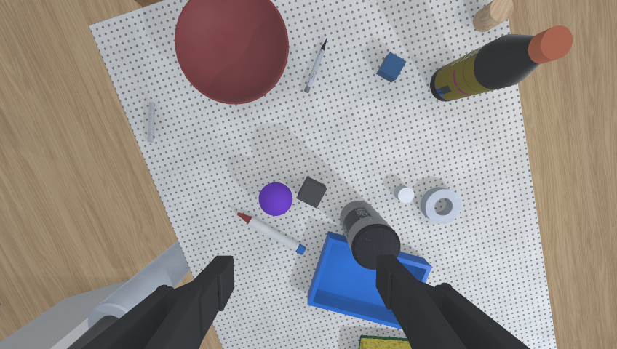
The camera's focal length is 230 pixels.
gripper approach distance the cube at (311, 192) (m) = 0.231
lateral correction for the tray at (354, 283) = right
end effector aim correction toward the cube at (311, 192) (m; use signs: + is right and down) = 0.011, -0.008
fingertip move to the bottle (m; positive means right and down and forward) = 0.217, -0.174, 0.123
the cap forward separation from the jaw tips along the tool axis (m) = 0.246
